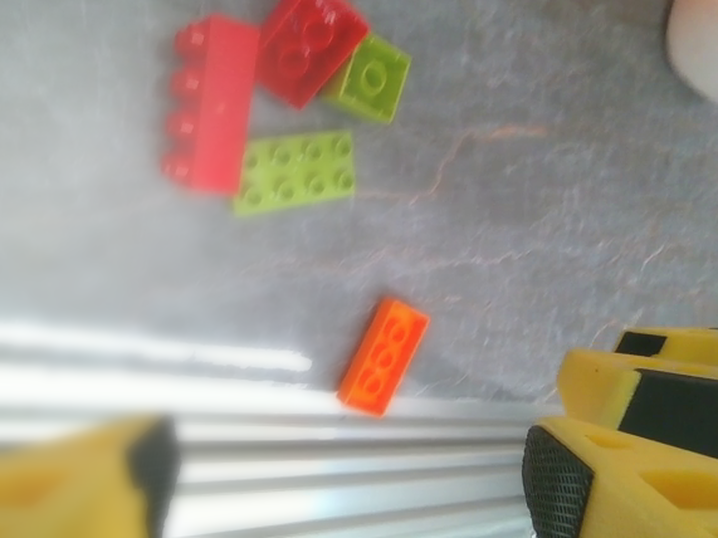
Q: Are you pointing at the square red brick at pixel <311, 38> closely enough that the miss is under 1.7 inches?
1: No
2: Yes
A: 1: No
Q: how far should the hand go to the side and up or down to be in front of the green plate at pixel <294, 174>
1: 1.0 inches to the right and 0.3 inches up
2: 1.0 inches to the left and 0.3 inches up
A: 2: 1.0 inches to the left and 0.3 inches up
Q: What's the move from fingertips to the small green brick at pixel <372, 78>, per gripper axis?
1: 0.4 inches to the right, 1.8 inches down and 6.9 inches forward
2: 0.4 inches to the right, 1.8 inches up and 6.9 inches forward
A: 2: 0.4 inches to the right, 1.8 inches up and 6.9 inches forward
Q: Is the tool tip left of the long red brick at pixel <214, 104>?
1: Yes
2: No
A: 2: No
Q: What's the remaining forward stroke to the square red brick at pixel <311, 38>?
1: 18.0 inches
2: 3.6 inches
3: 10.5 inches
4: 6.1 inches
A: 4: 6.1 inches
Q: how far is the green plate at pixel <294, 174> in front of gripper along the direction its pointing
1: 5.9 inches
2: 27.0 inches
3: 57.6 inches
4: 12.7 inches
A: 1: 5.9 inches
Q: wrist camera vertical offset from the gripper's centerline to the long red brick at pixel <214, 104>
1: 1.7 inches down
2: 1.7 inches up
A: 2: 1.7 inches up
